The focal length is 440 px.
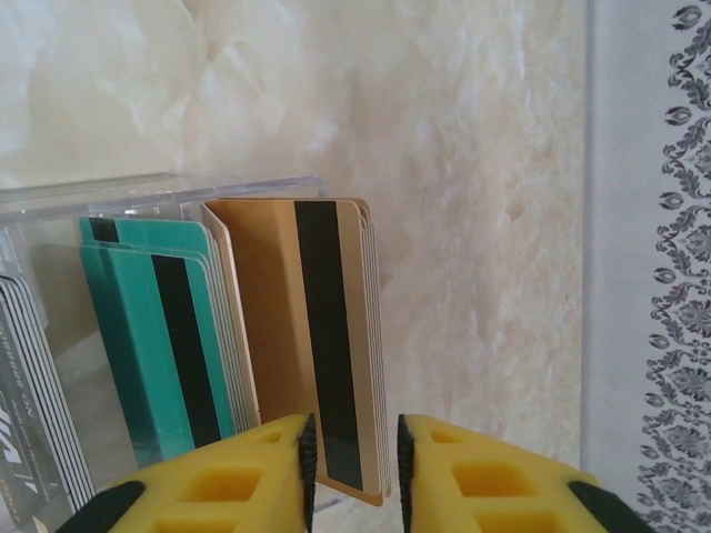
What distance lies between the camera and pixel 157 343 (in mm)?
111

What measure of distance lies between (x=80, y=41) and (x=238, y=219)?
0.075 meters

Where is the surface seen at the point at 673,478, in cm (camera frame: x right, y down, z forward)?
(28.4, 18.5, 38.6)

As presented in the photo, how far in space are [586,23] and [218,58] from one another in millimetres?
254

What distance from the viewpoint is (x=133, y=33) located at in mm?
135

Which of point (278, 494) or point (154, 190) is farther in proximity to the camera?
point (154, 190)

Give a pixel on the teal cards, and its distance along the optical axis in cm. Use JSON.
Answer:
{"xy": [128, 332], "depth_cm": 11.8}

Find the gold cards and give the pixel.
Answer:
(262, 332)

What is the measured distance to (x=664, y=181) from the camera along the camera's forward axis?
305mm

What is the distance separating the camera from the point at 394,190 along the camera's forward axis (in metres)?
0.210

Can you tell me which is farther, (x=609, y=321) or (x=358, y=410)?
(x=609, y=321)

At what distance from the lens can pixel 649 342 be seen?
1.171 feet

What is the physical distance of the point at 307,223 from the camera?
106mm

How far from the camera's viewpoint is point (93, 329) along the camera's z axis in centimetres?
14.0

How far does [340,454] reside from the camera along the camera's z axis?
123mm

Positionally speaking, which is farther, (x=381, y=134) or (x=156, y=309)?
(x=381, y=134)

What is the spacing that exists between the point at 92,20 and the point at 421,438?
0.146m

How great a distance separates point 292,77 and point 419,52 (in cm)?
7.0

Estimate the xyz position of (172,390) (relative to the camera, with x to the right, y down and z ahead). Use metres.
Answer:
(-0.048, 0.031, 0.113)
